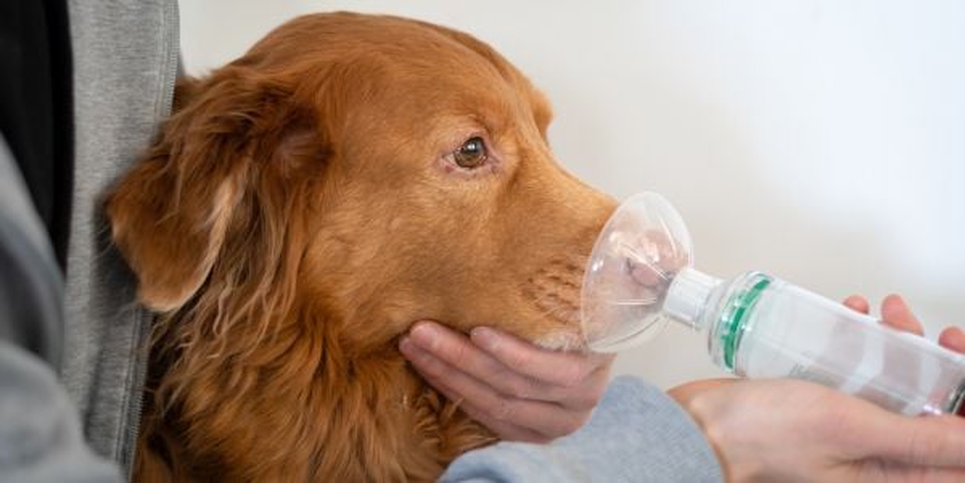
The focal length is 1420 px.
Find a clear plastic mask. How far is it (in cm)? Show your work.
Pixel: (632, 272)
Opposite edges: (602, 351), (661, 197)
Apparent size = sqrt((661 - 602)^2 + (351 - 197)^2) = 165 px
Physical size: about 7.8 cm
Depth = focal length * physical size / apparent size = 1420 * 7.8 / 165 = 67.1 cm
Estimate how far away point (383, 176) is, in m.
0.681
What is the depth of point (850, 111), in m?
0.802
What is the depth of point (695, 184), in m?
0.868
